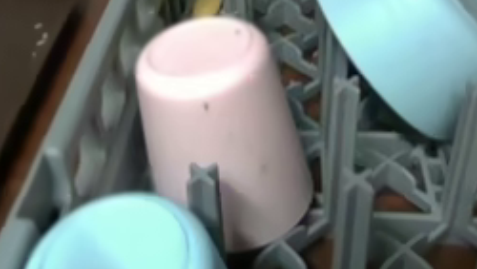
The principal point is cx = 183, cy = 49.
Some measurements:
[request] Identify the pink cup and give its position relative to the camera as x, y, z in inches, using the axes x right, y down, z forward.
[reply] [0.4, 0.8, 9.4]
